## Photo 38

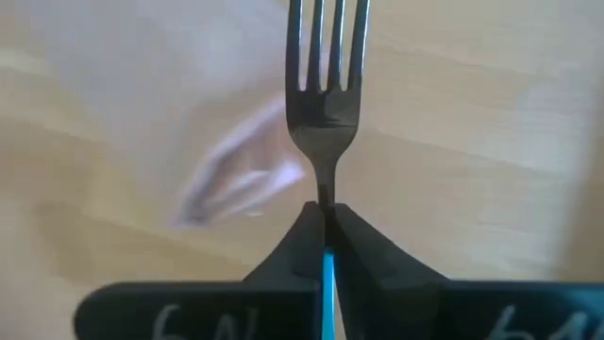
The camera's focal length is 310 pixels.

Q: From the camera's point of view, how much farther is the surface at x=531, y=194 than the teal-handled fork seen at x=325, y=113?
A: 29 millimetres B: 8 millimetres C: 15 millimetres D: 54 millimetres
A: D
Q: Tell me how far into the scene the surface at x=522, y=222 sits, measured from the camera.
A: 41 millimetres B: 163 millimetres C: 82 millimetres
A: B
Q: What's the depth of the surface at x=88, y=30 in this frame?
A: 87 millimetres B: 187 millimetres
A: B
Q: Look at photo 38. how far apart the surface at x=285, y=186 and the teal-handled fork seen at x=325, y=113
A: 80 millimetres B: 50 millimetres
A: A
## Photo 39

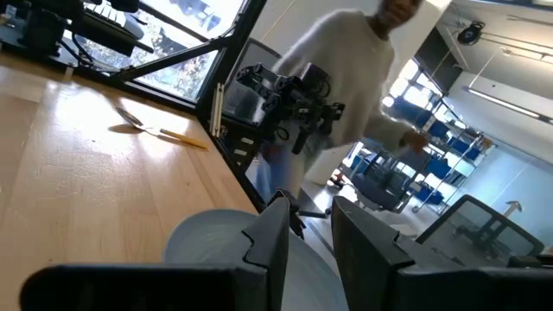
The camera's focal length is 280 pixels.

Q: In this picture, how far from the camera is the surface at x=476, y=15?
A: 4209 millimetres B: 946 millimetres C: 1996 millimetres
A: A
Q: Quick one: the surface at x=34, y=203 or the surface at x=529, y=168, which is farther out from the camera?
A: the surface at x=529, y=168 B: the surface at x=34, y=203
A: A
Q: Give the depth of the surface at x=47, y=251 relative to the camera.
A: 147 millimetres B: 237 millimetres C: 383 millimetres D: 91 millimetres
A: B
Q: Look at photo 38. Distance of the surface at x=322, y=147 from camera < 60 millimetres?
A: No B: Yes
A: A
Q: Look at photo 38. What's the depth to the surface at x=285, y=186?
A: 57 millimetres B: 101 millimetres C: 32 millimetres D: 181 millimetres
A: D
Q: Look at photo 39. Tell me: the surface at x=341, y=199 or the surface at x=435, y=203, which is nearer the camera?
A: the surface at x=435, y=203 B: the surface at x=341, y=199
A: B
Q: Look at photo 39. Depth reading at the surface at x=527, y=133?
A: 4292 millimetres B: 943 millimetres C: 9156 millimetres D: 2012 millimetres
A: A
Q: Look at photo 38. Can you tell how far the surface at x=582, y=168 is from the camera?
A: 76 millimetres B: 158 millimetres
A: B
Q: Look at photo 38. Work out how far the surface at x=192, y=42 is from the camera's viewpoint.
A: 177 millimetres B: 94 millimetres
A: A
